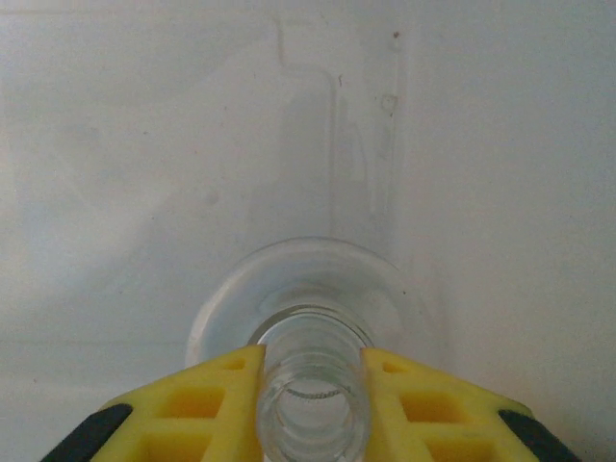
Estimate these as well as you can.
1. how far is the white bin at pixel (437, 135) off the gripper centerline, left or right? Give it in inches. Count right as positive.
1.9
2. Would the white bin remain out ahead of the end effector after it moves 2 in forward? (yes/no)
yes
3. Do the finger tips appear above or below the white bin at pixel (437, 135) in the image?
below
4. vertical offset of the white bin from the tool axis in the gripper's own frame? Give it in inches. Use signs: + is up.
1.5
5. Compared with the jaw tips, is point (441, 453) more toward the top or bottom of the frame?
bottom
